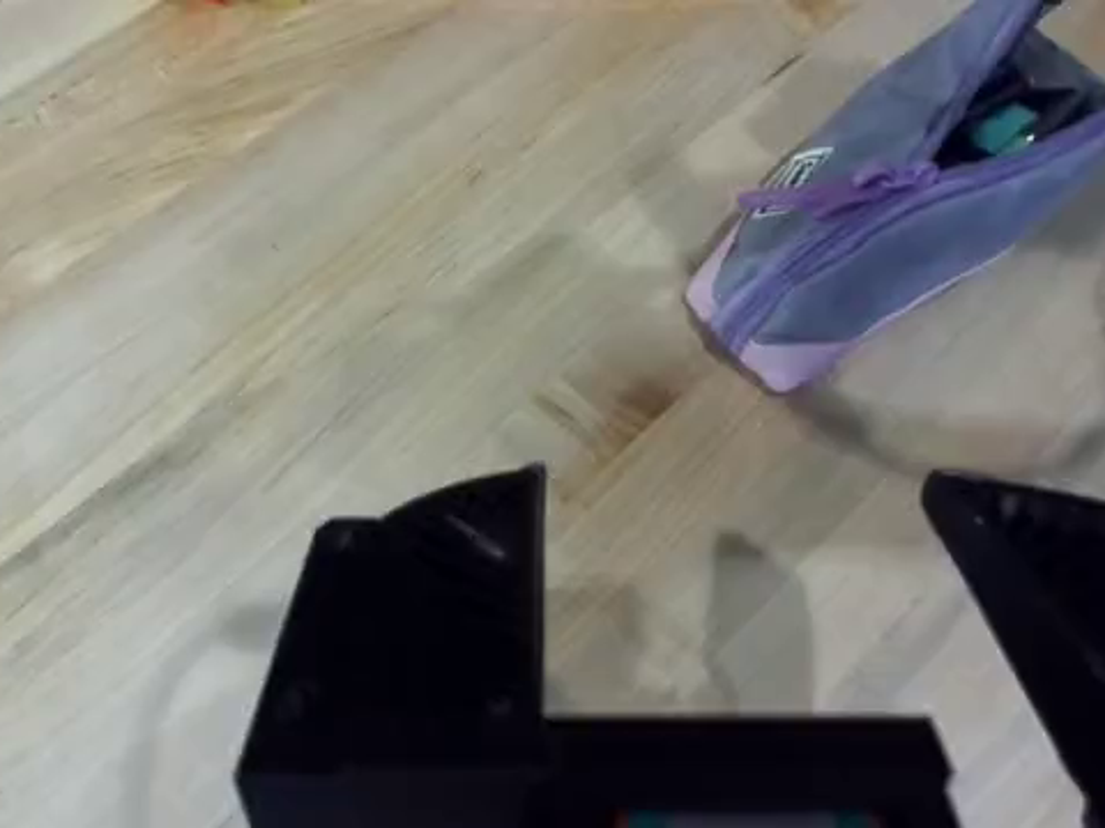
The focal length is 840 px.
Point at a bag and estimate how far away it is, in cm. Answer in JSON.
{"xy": [1027, 123], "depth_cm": 39.5}
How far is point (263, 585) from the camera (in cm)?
34.8
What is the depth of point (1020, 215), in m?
0.34
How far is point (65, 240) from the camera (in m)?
0.38
